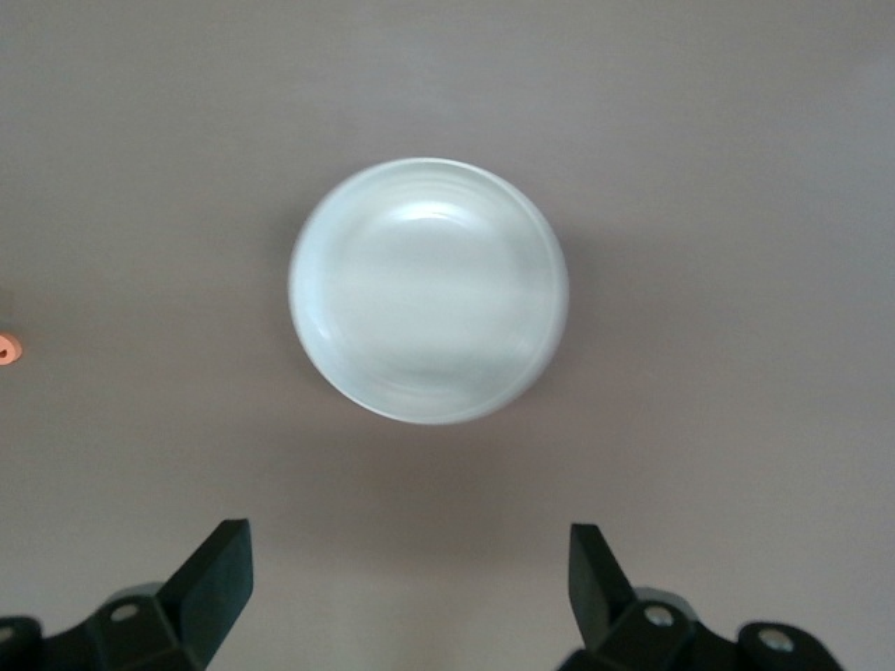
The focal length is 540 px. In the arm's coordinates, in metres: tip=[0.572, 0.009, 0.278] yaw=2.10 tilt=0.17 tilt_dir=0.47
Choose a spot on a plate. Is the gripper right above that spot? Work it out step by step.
Plate: pixel (430, 285)
Where the gripper would land: (436, 318)
Gap right in the picture ≈ -0.005 m
Gap up in the picture ≈ 0.026 m
Picture right, in the arm's axes = (cos(yaw), sin(yaw)) = (cos(2.10), sin(2.10)) = (-0.505, 0.863)
Picture up, in the arm's axes = (-sin(yaw), cos(yaw)) = (-0.863, -0.505)
Move = gap right · picture right + gap up · picture up = -0.005 · (-0.505, 0.863) + 0.026 · (-0.863, -0.505) = (-0.020, -0.017) m
New position = tip + move = (0.572, 0.009) + (-0.020, -0.017) = (0.552, -0.008) m
Length of the move = √((-0.020)² + (-0.017)²) = 0.026 m
Lined up (within 0.02 m)? 0.026 ≥ 0.02, so no
